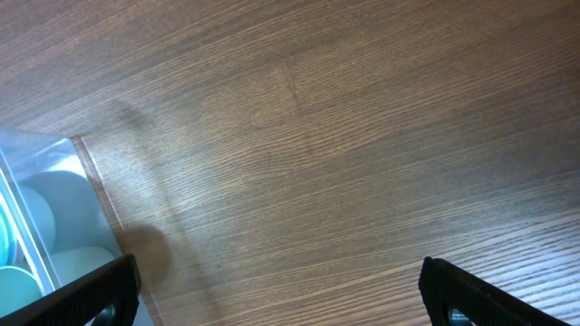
[INFO] sensor-to-point (x=272, y=248) distance: 0.294 metres
[INFO] point (x=166, y=254) camera depth: 0.308 metres
[INFO] point (x=273, y=292) range from camera: 0.295 metres
[INFO] point (x=117, y=120) depth: 0.311 metres
[INFO] closer to camera (point (x=111, y=18) vs point (x=521, y=189)): Point (x=521, y=189)
[INFO] depth to point (x=367, y=262): 0.283 metres
